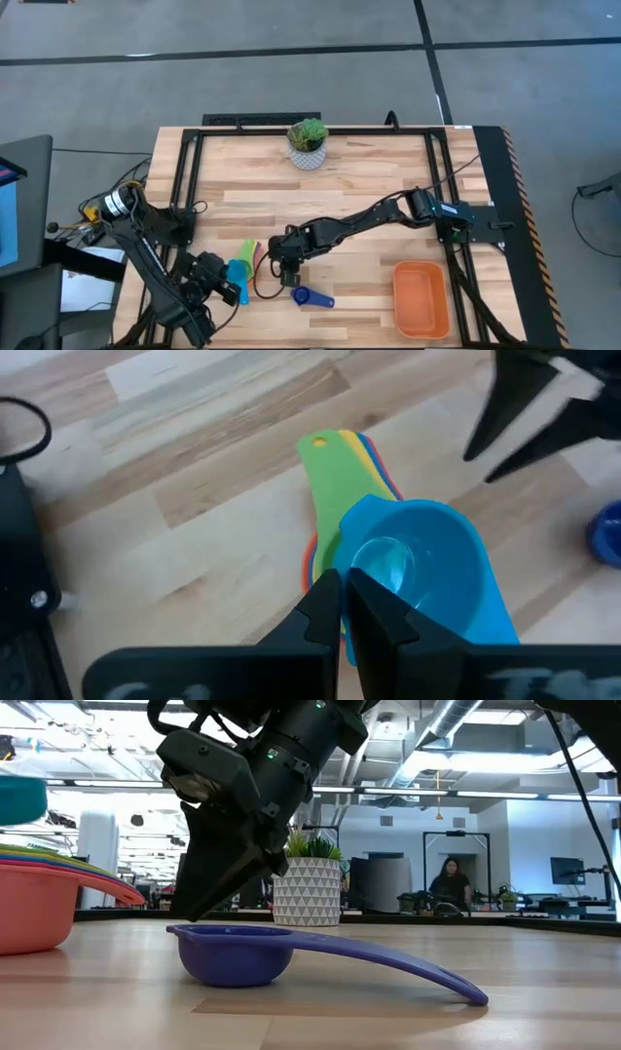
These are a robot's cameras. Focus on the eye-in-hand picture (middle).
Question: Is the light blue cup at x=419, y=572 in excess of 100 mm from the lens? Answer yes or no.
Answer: yes

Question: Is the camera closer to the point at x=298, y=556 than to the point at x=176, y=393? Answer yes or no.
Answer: yes

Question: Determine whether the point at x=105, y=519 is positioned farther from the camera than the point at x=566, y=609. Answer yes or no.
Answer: yes

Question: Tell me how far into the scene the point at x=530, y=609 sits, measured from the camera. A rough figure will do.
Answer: about 216 mm

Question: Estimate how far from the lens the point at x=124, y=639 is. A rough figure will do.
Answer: about 234 mm

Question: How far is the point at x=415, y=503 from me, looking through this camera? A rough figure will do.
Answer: about 117 mm

